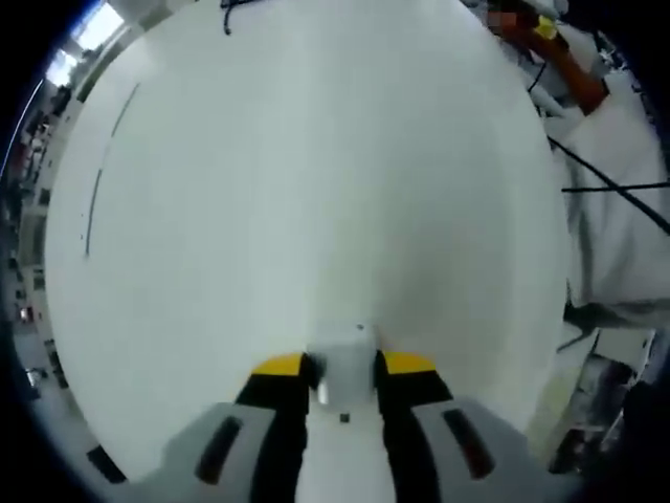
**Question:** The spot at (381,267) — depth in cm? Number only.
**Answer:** 13.7

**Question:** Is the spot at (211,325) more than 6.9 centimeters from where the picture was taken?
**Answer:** Yes.

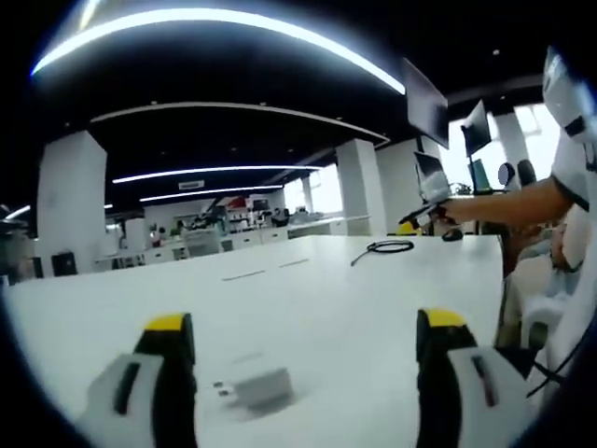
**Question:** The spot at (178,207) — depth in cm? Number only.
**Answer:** 548.9

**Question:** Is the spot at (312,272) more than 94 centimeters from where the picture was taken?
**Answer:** No.

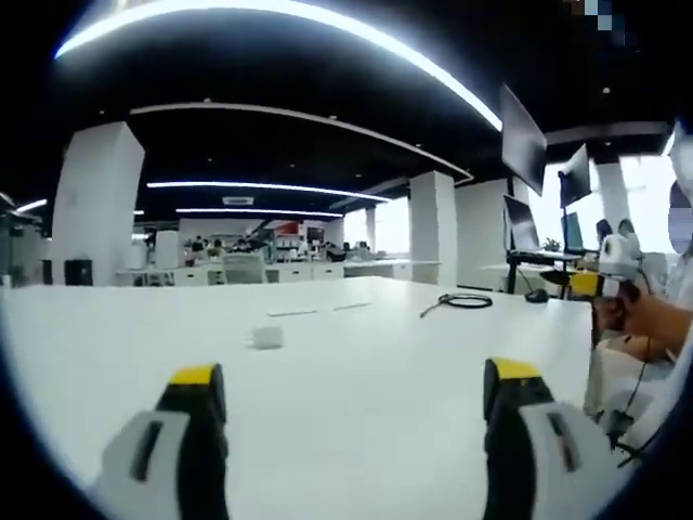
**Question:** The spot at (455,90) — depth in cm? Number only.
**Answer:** 175.7

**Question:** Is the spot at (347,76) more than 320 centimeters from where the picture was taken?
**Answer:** No.

